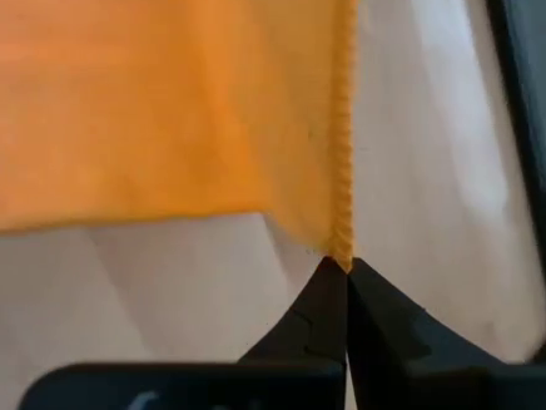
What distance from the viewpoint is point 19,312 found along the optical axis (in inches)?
7.86

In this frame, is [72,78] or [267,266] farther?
[267,266]

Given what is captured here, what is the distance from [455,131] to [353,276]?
1.001ft

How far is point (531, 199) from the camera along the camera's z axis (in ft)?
1.35

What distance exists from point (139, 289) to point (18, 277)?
0.06m

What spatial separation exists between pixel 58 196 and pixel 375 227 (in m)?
0.21

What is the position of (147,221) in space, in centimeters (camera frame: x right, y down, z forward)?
(-6.7, 0.9, 22.6)

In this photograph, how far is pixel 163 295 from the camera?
232 mm

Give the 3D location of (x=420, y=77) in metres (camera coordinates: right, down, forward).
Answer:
(0.121, -0.105, 0.327)

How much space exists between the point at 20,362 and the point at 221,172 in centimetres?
13.5

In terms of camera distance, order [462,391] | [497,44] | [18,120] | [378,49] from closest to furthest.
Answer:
[462,391]
[18,120]
[378,49]
[497,44]

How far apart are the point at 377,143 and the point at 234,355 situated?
18.1cm

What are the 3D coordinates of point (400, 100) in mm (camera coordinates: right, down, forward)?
(101, -82, 317)

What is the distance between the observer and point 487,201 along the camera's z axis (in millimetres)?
377

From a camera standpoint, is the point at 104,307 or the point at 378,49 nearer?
the point at 104,307

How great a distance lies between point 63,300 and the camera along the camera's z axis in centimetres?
20.8

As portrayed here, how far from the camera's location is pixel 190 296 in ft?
0.79

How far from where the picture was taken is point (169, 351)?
234 millimetres

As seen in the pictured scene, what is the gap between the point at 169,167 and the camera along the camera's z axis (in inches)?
9.00

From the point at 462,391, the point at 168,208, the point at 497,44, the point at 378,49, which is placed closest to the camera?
the point at 462,391

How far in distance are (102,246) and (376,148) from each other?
0.653ft

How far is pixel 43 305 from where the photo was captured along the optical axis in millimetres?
204

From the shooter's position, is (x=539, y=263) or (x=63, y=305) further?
(x=539, y=263)
